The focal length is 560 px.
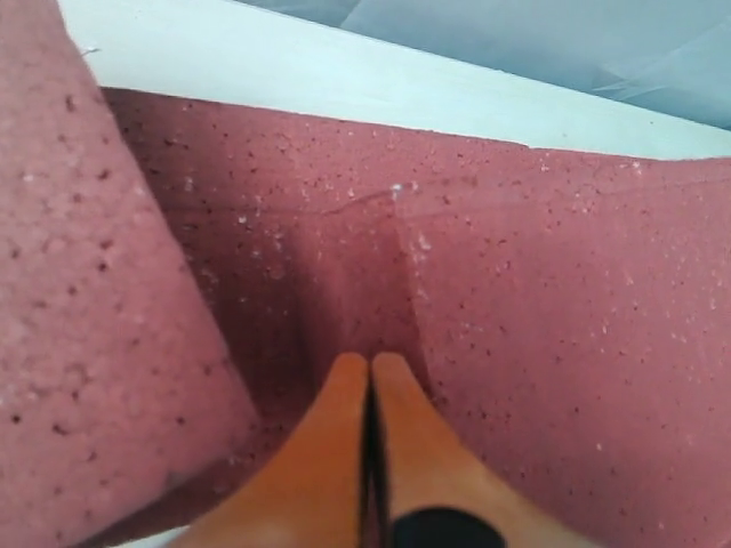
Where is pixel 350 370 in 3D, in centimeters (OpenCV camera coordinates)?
(-0.3, 2.3, 10.5)

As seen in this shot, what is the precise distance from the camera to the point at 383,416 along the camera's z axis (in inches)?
3.53

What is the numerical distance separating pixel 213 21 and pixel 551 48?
26.4 cm

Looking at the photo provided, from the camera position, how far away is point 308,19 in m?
0.320

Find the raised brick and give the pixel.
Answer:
(571, 321)

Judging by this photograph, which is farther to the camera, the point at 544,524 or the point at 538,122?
the point at 538,122

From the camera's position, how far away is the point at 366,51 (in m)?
0.323

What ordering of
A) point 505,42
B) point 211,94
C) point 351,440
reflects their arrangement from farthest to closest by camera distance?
1. point 505,42
2. point 211,94
3. point 351,440

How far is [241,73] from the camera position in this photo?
268 millimetres

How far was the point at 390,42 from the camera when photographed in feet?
1.116

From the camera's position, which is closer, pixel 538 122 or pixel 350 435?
pixel 350 435

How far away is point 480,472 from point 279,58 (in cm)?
25.2

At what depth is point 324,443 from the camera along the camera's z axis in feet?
0.267

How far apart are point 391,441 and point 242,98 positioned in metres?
0.214

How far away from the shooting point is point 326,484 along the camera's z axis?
0.232 ft

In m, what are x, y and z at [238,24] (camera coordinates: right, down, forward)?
(-0.061, -0.109, 0.276)

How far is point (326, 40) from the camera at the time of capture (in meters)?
0.307

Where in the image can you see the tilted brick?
(80, 344)

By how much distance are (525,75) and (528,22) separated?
6.2 centimetres
